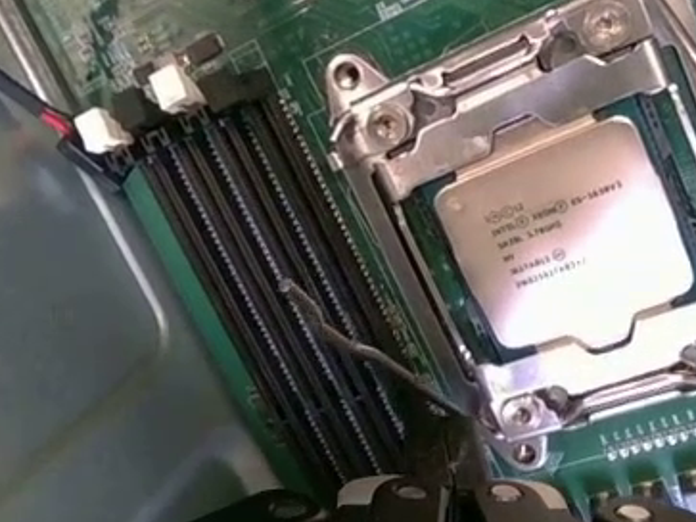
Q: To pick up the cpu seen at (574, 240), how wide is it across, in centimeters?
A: 4.3 centimeters
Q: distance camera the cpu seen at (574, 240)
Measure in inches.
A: 5.9 inches
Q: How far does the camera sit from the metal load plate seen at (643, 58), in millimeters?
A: 138 millimeters
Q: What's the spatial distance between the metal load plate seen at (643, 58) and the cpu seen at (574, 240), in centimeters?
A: 3.7 centimeters
